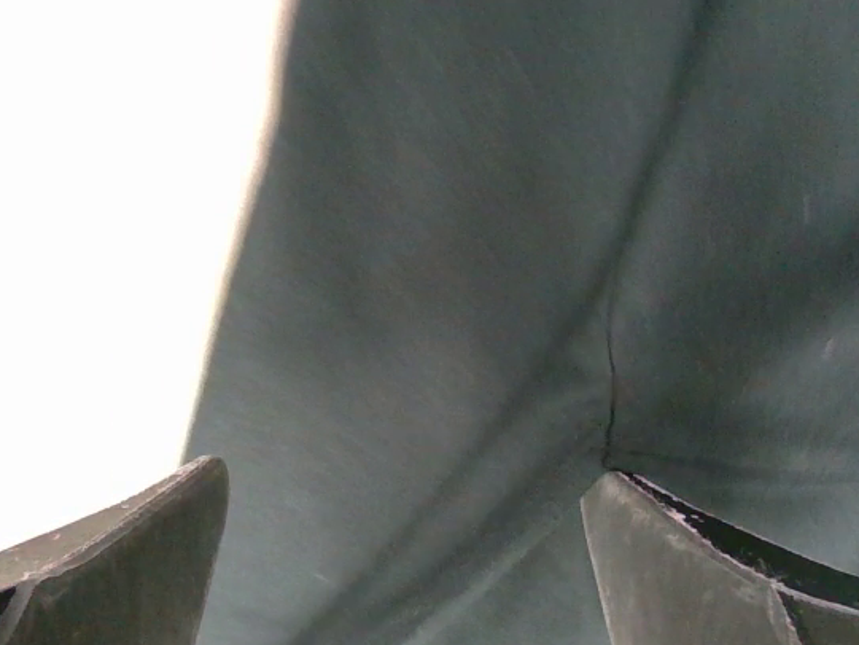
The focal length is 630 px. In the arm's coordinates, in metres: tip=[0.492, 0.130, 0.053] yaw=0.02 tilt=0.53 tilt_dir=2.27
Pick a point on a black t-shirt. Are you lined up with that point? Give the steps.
Black t-shirt: pixel (546, 238)
Spot straight below the gripper: (439, 412)
Error right in the picture ≈ 0.024 m
Error up in the picture ≈ 0.052 m
Picture right, in the arm's axes = (cos(yaw), sin(yaw)) = (cos(0.02), sin(0.02)) = (1.000, 0.020)
Picture up, in the arm's axes = (-sin(yaw), cos(yaw)) = (-0.020, 1.000)
Move = error right × picture right + error up × picture up = 0.024 × (1.000, 0.020) + 0.052 × (-0.020, 1.000) = (0.023, 0.052) m
Goal = tip + move = (0.492, 0.130) + (0.023, 0.052) = (0.515, 0.182) m
Distance to move = √(0.023² + 0.052²) = 0.057 m
Lined up (within 0.02 m)? 0.057 ≥ 0.02, so no
